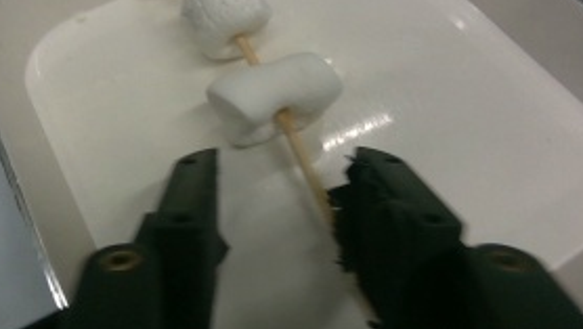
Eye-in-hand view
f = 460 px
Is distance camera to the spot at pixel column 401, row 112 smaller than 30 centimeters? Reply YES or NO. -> YES
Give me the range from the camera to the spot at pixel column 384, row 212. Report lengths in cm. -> I'd say 7.7 centimeters.
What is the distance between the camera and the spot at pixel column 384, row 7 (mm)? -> Its depth is about 150 millimeters.
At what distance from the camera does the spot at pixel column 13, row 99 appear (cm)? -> Close to 11.8 centimeters.
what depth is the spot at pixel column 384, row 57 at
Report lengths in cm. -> I'd say 14.0 centimeters.
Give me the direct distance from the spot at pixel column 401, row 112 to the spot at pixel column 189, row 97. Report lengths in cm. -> They're about 6.0 centimeters apart.
